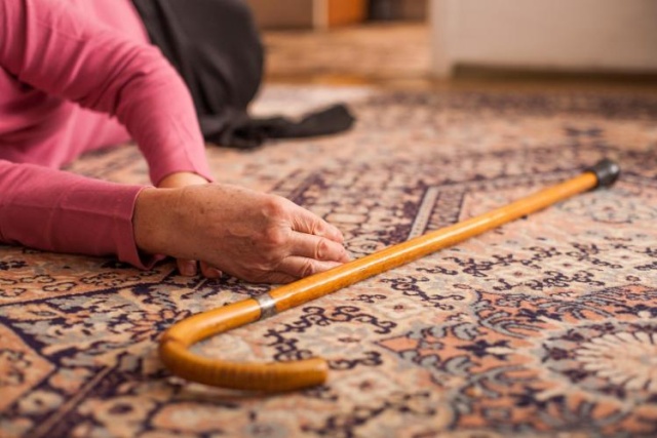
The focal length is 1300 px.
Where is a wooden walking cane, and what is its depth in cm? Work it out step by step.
Pixel: (332, 283)
Edges: (175, 372), (615, 163)
Apparent size = √((615 − 175)² + (372 − 163)²) = 487 px
Real size ≈ 44.0 cm
Depth = focal length × real size ÷ apparent size = 1300 × 44.0 ÷ 487 = 117.5 cm
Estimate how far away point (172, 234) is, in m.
1.26
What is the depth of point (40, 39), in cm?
143.1
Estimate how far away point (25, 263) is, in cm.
136.5
